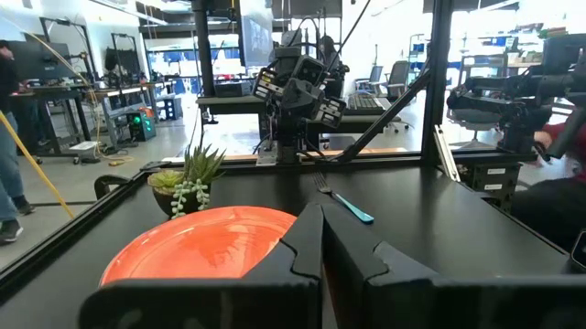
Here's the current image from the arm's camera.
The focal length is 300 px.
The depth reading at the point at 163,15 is 4703 mm.
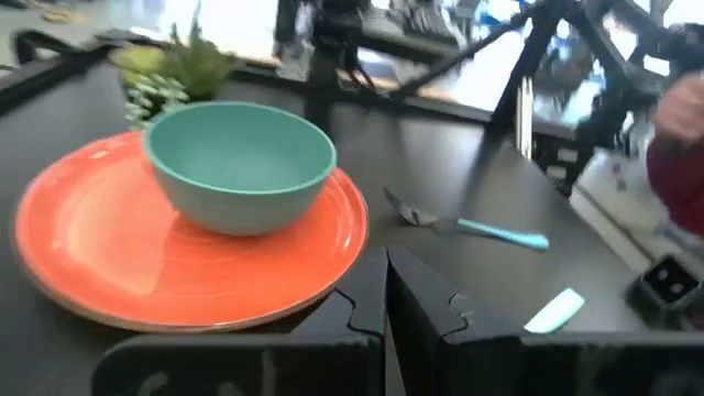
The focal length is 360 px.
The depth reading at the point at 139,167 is 335 mm.
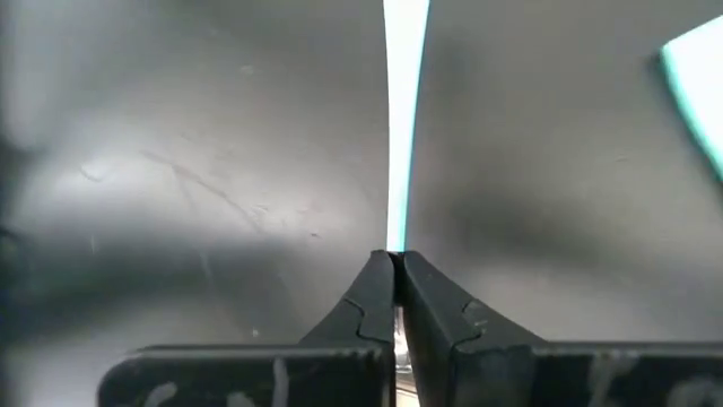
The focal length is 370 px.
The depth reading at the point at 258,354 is 34 mm.
